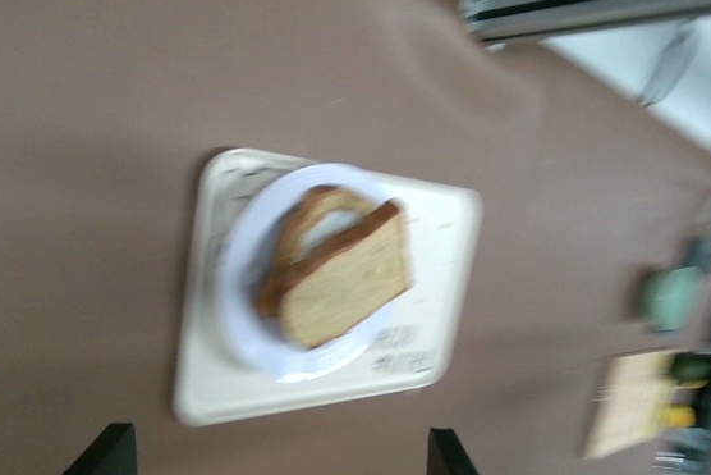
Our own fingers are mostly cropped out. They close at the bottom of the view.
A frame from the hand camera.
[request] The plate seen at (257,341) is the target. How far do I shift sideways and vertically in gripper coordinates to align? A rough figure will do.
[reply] left: 5 cm and down: 4 cm
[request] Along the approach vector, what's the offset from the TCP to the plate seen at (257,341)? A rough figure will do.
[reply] 33 cm
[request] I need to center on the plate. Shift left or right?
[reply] left
